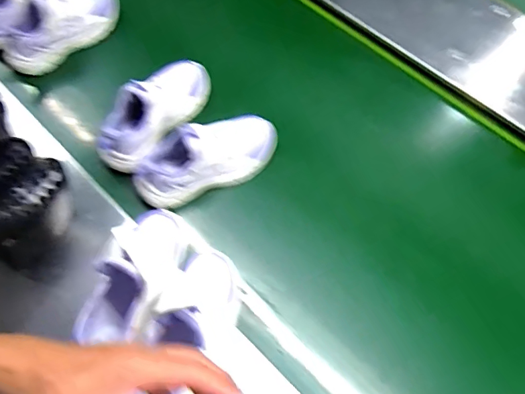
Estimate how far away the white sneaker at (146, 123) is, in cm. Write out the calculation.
Edge pixels: (99, 157), (202, 65)
Actual span across the line of sight ≈ 22.5 cm
Span in pixels = √((202 - 99)² + (157 - 65)²) = 138 px
Focal length ≈ 450 px
Distance from the camera = focal length · actual span / span in pixels = 450 · 22.5 / 138 = 73.4 cm
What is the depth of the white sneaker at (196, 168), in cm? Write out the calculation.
Edge pixels: (133, 184), (276, 129)
Actual span across the line of sight ≈ 23.9 cm
Span in pixels = √((276 - 133)² + (184 - 129)²) = 153 px
Distance from the camera = focal length · actual span / span in pixels = 450 · 23.9 / 153 = 70.3 cm
